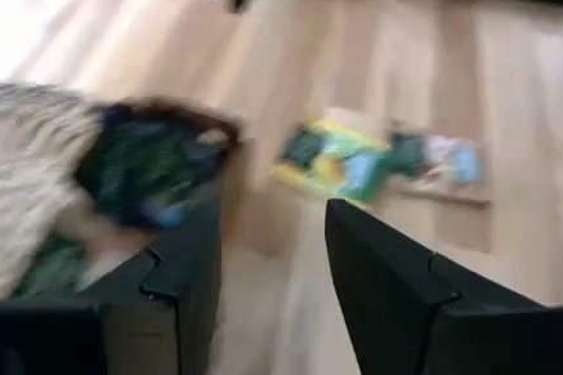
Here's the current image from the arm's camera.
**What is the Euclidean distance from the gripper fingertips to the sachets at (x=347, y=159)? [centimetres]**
23 cm

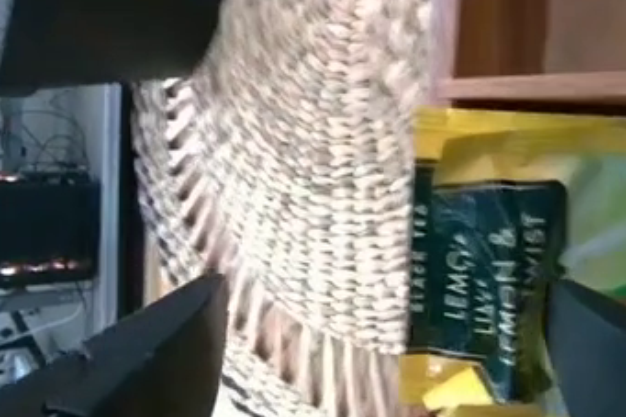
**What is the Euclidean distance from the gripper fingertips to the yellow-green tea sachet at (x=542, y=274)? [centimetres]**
3 cm

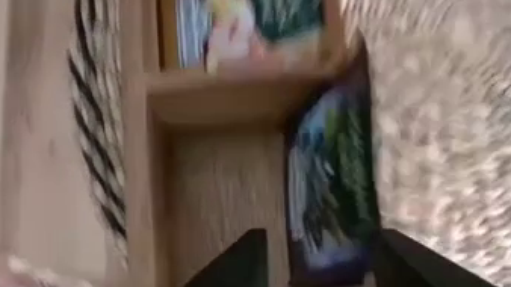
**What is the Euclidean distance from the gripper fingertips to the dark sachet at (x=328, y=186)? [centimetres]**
5 cm

